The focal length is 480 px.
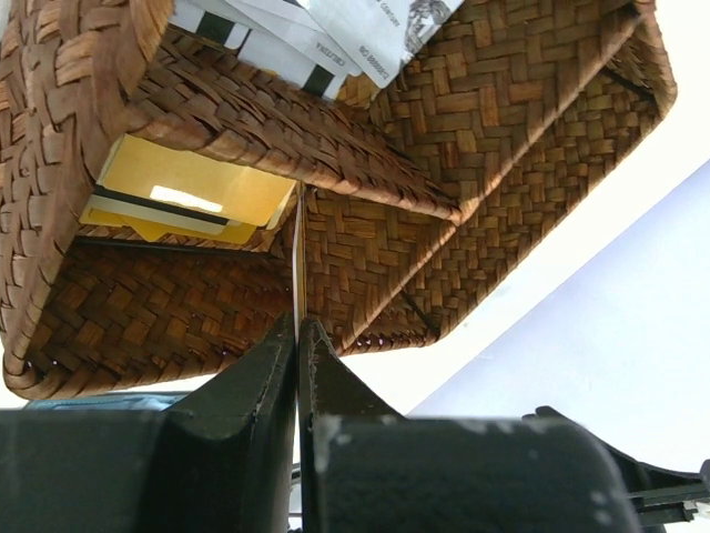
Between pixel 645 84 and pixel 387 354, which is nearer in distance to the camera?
pixel 645 84

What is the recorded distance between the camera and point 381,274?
22.7cm

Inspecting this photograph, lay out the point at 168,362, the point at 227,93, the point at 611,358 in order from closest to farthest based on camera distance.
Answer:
1. the point at 227,93
2. the point at 168,362
3. the point at 611,358

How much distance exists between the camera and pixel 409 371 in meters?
0.654

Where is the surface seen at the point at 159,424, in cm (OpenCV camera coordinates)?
(-1.5, 1.2, 3.5)

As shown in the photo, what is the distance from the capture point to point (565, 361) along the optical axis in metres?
0.761

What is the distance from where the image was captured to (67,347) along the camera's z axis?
14.9 centimetres

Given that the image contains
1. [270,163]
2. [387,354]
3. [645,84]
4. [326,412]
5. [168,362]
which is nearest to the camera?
[326,412]

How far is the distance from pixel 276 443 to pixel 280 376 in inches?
0.57

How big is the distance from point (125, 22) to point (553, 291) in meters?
0.788

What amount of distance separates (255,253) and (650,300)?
65.7 centimetres

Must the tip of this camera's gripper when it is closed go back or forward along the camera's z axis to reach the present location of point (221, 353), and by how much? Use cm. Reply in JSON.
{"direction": "forward", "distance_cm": 4.3}

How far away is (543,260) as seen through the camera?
604 millimetres

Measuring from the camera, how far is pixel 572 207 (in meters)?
0.282

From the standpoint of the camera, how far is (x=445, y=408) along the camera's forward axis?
0.850 meters

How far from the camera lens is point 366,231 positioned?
0.235m

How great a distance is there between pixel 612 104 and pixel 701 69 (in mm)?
242

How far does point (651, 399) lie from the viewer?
69.7 cm

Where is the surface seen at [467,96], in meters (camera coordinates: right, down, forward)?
(0.047, -0.072, 0.207)

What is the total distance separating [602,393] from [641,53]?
63.3 cm

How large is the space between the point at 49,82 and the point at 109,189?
0.279ft

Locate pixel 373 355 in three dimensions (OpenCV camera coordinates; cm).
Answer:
(1.9, 9.8, 52.7)

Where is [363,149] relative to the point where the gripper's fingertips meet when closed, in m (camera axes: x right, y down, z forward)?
(0.020, -0.064, 0.040)

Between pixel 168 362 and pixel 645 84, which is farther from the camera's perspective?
pixel 645 84

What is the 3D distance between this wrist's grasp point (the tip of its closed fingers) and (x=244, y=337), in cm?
6.8

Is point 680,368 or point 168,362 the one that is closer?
point 168,362

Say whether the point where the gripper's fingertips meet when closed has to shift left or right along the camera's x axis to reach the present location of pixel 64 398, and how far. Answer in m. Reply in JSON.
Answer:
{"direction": "left", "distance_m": 0.071}
